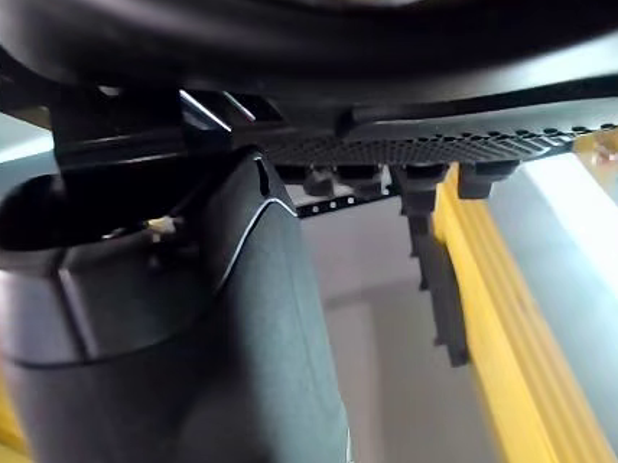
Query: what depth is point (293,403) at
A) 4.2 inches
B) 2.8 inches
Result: B
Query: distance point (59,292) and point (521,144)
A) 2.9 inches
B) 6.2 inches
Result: A
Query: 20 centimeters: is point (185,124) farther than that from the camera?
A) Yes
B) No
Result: B
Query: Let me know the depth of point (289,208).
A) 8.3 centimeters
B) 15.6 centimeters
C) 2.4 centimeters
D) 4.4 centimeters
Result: A
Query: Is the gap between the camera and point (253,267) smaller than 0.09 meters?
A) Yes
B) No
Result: A
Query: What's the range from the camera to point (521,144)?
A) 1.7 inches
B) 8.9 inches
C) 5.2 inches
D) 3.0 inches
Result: D
